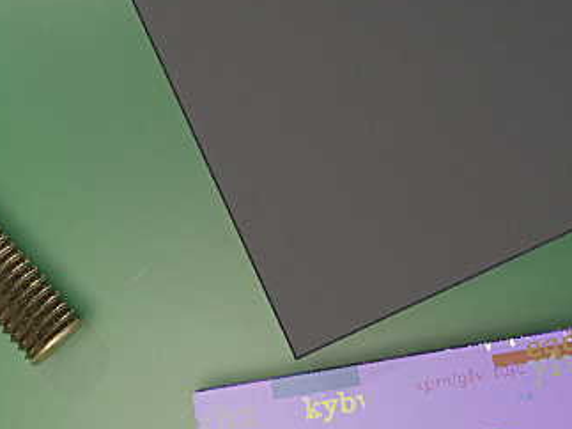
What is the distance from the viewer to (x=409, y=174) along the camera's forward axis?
1.395ft

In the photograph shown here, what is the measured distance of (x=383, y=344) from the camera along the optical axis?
46.2 cm

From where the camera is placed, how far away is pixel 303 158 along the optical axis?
0.427 metres

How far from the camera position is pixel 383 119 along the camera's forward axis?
0.426 m

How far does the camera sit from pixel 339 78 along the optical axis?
427 mm

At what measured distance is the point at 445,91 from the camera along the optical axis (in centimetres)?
42.6
